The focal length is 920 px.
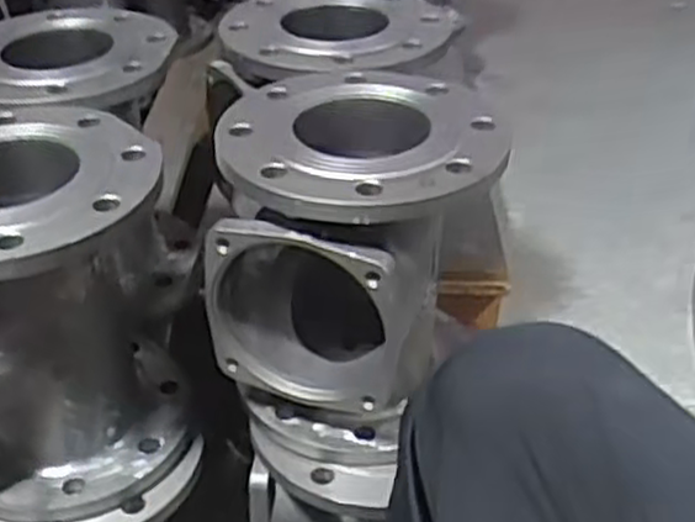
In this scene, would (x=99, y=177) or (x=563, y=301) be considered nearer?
(x=99, y=177)

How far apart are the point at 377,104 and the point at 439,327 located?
0.22 m

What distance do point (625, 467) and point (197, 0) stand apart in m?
1.84

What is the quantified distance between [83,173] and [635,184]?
1263mm

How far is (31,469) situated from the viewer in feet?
2.38

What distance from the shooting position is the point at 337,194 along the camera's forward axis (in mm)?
621

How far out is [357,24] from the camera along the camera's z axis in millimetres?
867

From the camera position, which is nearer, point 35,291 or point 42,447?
point 35,291

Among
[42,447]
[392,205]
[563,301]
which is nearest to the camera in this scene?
[392,205]

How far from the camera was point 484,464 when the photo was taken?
0.48 metres

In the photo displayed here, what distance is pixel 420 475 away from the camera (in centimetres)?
49.6

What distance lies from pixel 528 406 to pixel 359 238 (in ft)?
0.62

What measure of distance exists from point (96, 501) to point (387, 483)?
0.23 metres

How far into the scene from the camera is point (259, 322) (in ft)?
2.55

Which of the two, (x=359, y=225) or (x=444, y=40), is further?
(x=444, y=40)

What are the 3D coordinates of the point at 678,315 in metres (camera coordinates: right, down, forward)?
(0.471, 0.078, 1.348)

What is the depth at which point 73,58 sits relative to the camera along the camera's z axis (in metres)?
0.80

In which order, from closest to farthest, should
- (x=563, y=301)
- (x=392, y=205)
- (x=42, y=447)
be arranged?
1. (x=392, y=205)
2. (x=42, y=447)
3. (x=563, y=301)

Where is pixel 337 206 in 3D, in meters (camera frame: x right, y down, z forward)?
(-0.007, -0.036, 0.617)

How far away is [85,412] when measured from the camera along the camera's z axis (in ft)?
2.30

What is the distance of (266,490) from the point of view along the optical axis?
0.81 m

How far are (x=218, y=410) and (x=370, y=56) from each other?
48.9cm

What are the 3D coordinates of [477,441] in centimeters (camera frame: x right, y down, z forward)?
(6.7, 9.4, 48.2)
